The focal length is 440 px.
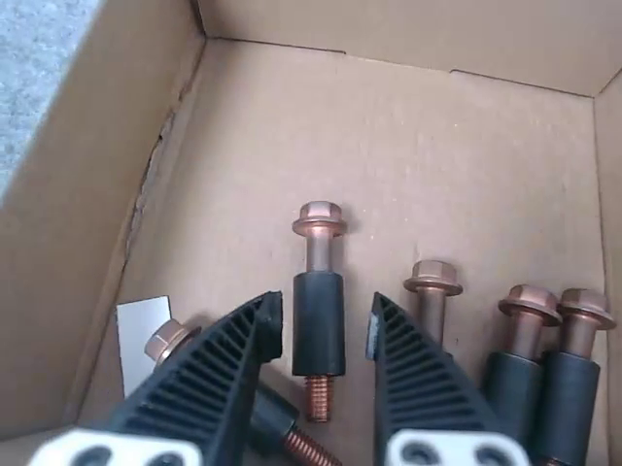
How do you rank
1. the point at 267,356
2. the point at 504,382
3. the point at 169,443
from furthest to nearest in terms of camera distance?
1. the point at 504,382
2. the point at 267,356
3. the point at 169,443

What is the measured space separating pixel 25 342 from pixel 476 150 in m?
0.180

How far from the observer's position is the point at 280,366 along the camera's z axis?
159mm

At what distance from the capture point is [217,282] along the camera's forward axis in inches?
6.63

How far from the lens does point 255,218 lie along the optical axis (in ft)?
0.584

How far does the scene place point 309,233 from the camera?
0.552 ft

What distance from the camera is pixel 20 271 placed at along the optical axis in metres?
0.115

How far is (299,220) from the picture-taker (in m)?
0.167

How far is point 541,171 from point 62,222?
0.186 metres

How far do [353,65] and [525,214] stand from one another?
0.103 meters

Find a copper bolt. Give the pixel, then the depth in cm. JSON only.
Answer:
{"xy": [320, 226], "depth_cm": 16.7}

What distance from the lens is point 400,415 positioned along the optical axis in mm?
85

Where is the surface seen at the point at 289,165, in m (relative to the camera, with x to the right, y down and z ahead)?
(-0.013, -0.029, 0.187)

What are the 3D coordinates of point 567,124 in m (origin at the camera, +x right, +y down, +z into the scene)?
(0.113, -0.050, 0.202)

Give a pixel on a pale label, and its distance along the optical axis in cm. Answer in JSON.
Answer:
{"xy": [141, 325], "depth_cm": 16.0}

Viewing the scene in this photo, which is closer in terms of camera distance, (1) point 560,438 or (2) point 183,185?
(1) point 560,438

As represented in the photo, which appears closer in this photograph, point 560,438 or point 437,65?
point 560,438

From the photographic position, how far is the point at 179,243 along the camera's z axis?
173 mm

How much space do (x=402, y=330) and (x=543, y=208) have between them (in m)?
0.109

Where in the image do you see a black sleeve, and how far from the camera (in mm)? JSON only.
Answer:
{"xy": [320, 321], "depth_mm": 150}
